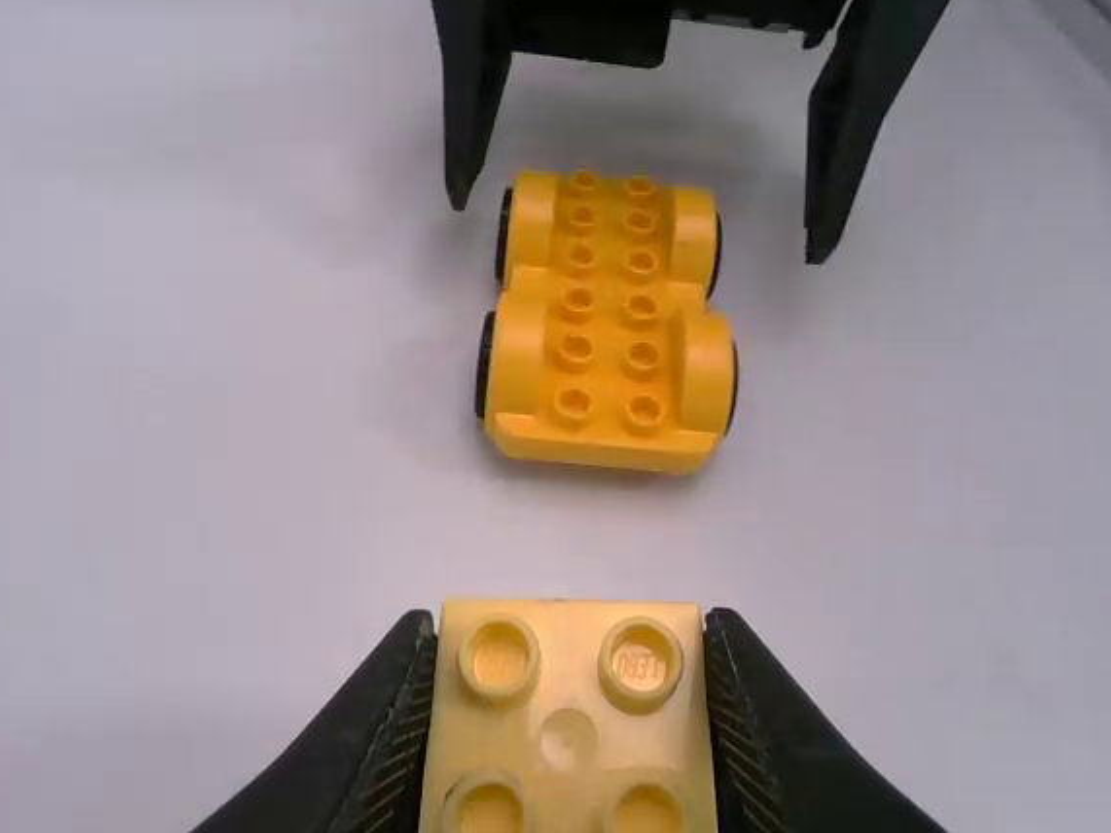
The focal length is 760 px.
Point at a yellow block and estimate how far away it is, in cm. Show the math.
Location: (609, 366)
Edges: (496, 309), (730, 332)
Size in pixels = sqrt((730 - 496)**2 + (332 - 309)**2) = 235 px
True size ~ 5.5 cm
Depth = focal length * true size / size in pixels = 760 * 5.5 / 235 = 17.8 cm
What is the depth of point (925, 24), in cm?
18.1
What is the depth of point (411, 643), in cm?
8.1
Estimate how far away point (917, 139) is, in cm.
29.4
